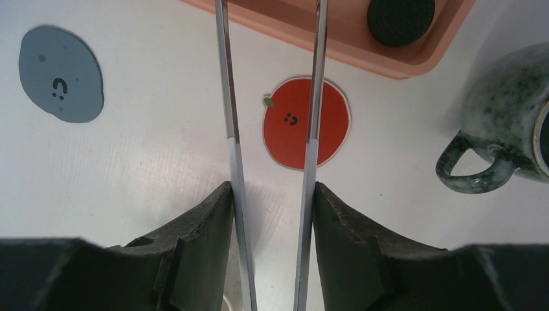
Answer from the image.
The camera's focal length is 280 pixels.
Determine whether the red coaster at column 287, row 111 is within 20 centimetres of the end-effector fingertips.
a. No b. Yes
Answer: b. Yes
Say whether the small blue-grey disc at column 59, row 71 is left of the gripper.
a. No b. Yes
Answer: b. Yes
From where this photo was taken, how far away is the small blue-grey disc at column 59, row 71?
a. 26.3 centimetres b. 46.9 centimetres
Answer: a. 26.3 centimetres
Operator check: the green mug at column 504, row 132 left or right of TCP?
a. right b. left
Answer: a. right
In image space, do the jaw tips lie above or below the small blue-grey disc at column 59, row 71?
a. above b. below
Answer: b. below
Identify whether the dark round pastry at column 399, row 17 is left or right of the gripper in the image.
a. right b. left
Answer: a. right
